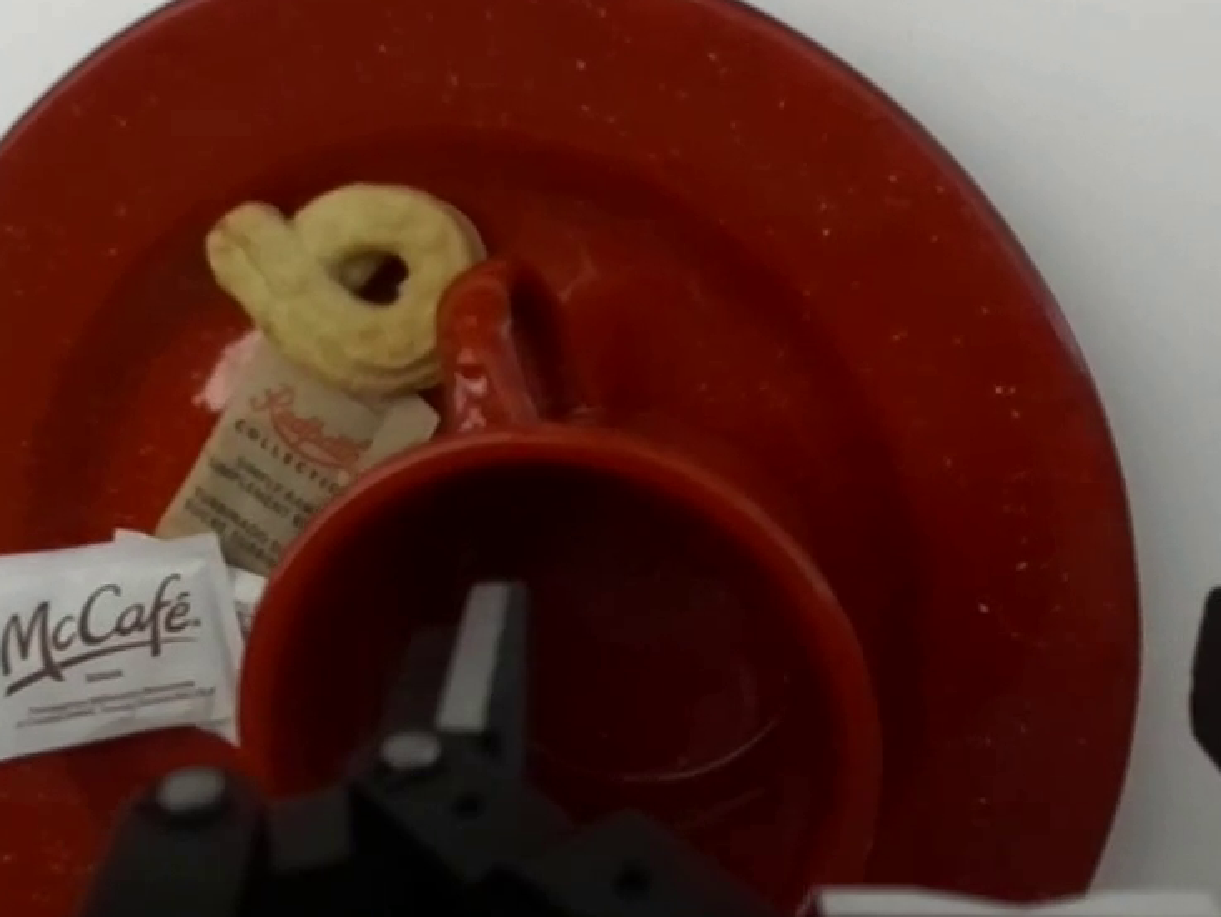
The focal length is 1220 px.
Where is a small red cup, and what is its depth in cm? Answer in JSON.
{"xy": [701, 701], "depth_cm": 25.2}
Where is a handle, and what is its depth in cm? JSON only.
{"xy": [509, 381], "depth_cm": 18.8}
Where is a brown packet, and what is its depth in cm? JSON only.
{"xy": [301, 435], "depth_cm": 25.9}
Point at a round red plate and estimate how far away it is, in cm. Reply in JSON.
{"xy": [819, 335], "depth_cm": 22.9}
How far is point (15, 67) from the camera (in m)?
0.261
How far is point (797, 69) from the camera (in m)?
0.213
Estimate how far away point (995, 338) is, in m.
0.217
